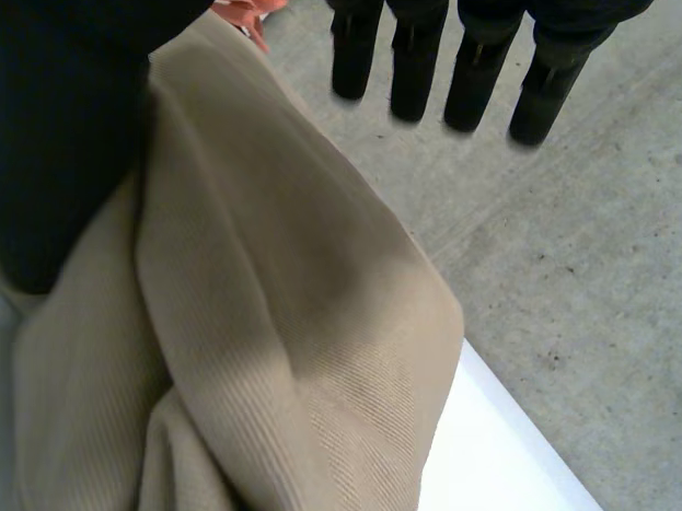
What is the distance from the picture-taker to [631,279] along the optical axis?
0.541m

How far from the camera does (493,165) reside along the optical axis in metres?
0.628

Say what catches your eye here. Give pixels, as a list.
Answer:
- beige cloth (266, 352)

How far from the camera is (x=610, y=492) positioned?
524 millimetres

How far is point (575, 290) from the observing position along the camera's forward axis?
1.855 feet

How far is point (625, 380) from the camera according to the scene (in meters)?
0.530

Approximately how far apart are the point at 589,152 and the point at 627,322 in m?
0.228

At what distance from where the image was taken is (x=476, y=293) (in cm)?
61.7

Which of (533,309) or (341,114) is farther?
(341,114)

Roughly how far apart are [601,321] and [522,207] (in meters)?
0.180

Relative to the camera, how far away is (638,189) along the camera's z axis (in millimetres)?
548

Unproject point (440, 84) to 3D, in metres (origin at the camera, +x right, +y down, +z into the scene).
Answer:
(0.157, -0.270, 0.676)

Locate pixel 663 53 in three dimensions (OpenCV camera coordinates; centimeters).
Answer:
(42.0, -26.4, 55.5)

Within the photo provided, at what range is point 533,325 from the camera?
581 millimetres

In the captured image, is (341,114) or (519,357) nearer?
(519,357)

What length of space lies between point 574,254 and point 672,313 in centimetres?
12.8

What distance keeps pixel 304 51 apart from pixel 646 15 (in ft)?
1.736

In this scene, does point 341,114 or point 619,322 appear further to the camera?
point 341,114
